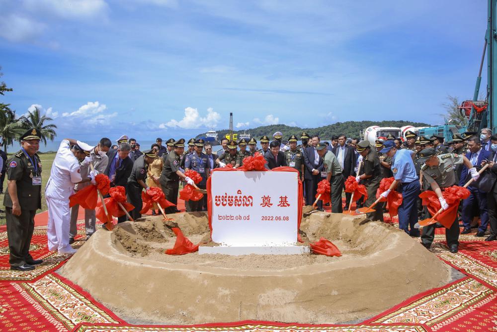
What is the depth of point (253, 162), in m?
4.97
